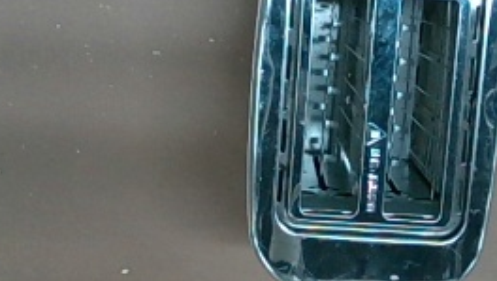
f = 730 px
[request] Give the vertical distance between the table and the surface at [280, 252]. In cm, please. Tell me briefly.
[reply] Its height is 17.8 cm.
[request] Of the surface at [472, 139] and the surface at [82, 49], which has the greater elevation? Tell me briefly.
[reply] It's the surface at [472, 139].
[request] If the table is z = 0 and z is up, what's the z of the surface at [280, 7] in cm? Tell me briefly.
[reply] It's 17.8 cm up.
